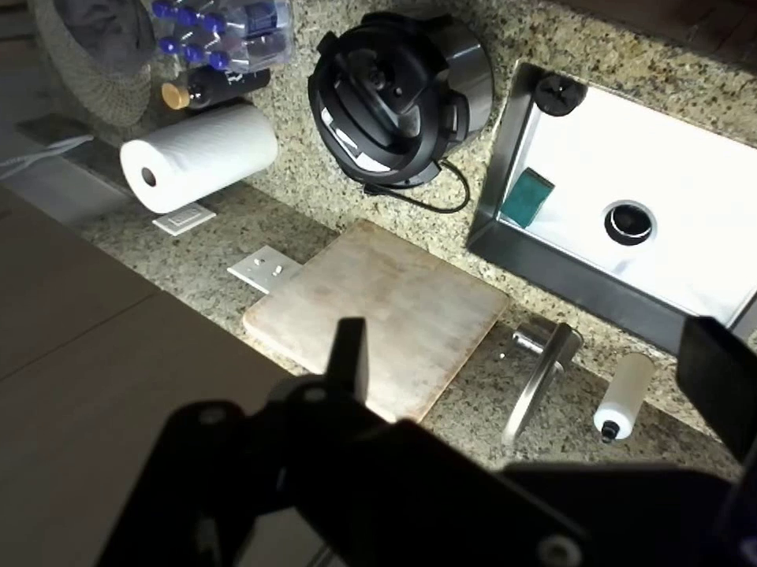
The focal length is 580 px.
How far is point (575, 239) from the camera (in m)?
1.19
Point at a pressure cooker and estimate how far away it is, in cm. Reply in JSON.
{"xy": [385, 99], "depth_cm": 77.4}
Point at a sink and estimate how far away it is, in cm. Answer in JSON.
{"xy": [564, 271], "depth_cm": 117.5}
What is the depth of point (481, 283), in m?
1.18
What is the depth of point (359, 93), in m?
0.80
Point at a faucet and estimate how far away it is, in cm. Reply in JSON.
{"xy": [541, 382], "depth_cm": 83.2}
